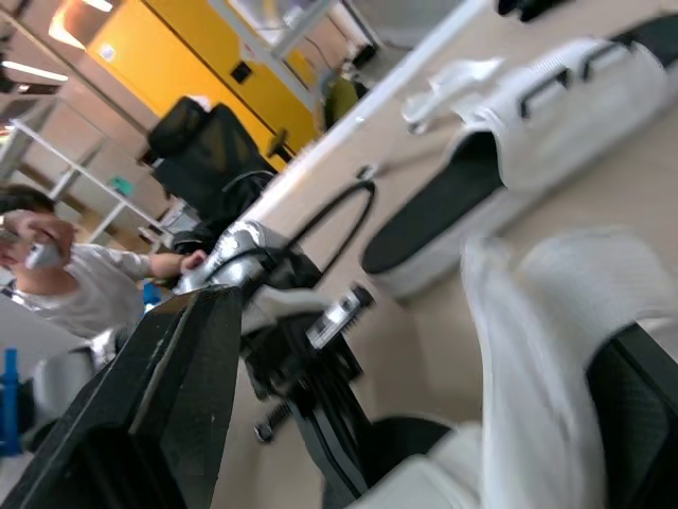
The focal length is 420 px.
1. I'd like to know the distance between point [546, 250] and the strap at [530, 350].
0.019 metres
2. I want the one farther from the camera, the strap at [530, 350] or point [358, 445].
point [358, 445]
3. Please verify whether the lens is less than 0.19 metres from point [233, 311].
yes
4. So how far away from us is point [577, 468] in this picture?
0.065 metres
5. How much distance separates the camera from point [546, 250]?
0.079 metres
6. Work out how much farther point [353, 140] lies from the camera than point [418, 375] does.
0.396 metres
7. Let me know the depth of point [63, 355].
0.322 metres
